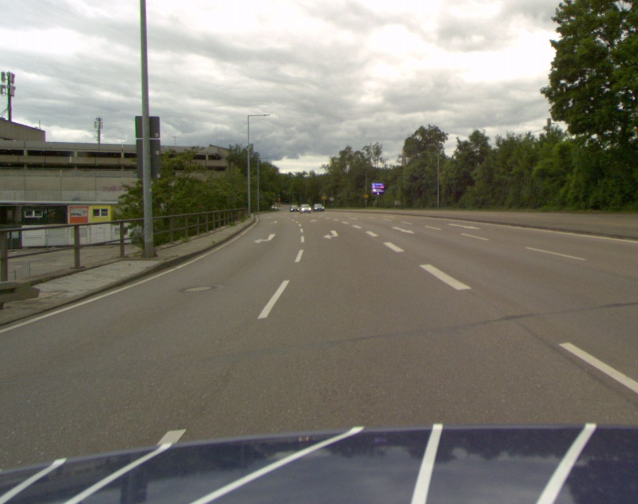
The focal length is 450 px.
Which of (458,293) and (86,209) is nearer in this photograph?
(458,293)

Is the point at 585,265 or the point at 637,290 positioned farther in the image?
the point at 585,265

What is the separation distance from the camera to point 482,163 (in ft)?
173

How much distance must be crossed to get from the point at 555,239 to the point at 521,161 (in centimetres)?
2574

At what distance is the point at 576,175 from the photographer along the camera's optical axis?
30.0 metres

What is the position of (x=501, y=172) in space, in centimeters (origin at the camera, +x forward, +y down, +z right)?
(4102, -760, 1780)

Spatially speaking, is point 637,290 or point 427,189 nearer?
point 637,290

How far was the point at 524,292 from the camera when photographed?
715 centimetres

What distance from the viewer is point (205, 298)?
9.21m

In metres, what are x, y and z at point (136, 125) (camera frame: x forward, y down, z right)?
(13.46, -3.43, -4.62)

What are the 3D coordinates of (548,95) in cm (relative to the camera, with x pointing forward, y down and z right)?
(2513, -977, 1435)

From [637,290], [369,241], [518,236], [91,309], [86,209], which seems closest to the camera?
[637,290]

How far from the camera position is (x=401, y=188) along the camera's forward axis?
241 ft

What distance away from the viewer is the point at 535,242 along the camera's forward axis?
46.0 ft

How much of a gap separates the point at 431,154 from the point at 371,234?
44.2 m

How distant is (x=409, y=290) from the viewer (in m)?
8.12

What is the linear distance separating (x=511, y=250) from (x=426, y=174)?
49792 millimetres

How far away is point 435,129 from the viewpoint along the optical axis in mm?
67669

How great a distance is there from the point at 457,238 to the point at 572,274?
9.08 m

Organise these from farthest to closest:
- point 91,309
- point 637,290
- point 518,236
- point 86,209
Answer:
point 86,209
point 518,236
point 91,309
point 637,290

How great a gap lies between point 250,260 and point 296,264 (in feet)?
7.62

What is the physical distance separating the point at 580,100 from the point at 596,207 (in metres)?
8.40

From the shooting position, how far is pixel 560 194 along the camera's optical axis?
32484 millimetres
